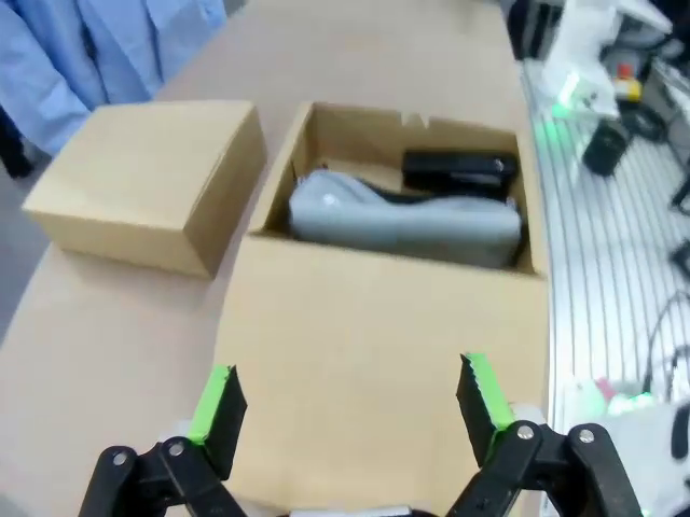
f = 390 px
Query: Not the pixel distance, the real one: how far is the box near (383, 345) from the spot at pixel (571, 329)? (in m) Digits only.
Result: 0.368
Query: Not the pixel distance, the real one: how far is the spot at pixel (680, 232) from the spot at pixel (198, 359)? (in m) Digits only.
Result: 0.837
Query: Not the pixel distance, the real one: how far is the spot at pixel (156, 388) from the spot at pixel (446, 376)? (in m) Digits only.
Result: 0.254
Query: Not the pixel distance, the real one: how far is the spot at pixel (279, 445) from the spot at pixel (245, 77)? (in m) Digits only.
Result: 0.548
Query: Is distance camera to the box near (383, 345) smaller than 0.11 meters?
Result: Nope.
